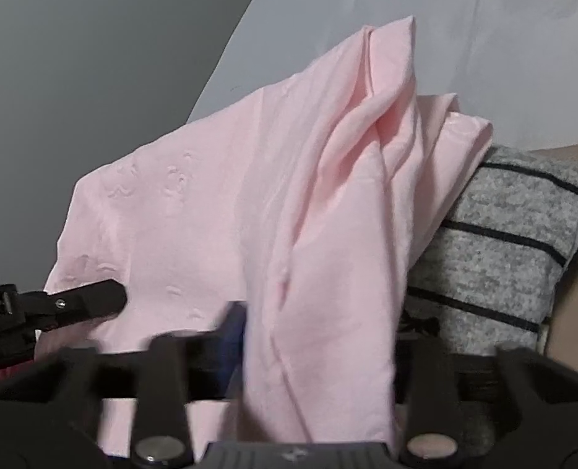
viewer distance to the spot at pixel (112, 223) (centimetres) ... 21.7
the spot at pixel (181, 346) z-depth (centimetres) ... 9.3
the spot at pixel (501, 179) camera distance (centimetres) ... 14.3
camera distance difference the spot at pixel (384, 271) vs the spot at pixel (413, 416) (centimetres) ... 3.5
sensor-to-spot at pixel (67, 186) distance (centimetres) ... 118.0
the spot at pixel (296, 280) z-depth (centimetres) ... 10.4
measured distance the spot at pixel (501, 179) to the spot at pixel (67, 186) (centimetres) ... 124.9
